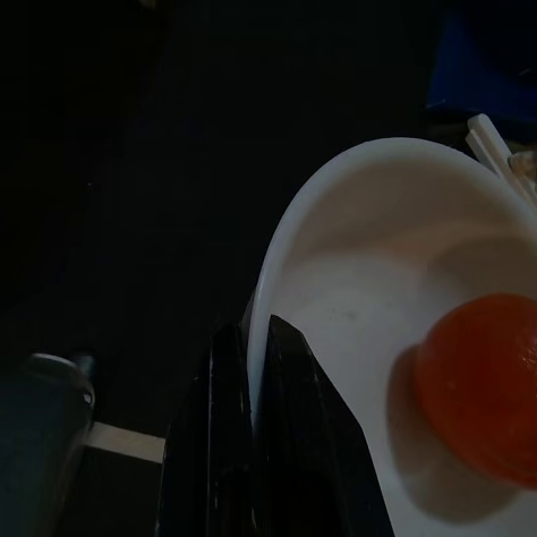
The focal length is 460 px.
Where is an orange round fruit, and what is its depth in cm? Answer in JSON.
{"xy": [493, 372], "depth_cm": 11.3}
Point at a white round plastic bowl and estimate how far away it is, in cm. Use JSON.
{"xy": [402, 231], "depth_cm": 14.3}
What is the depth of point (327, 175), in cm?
11.0
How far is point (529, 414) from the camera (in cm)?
10.6
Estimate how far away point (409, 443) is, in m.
0.135
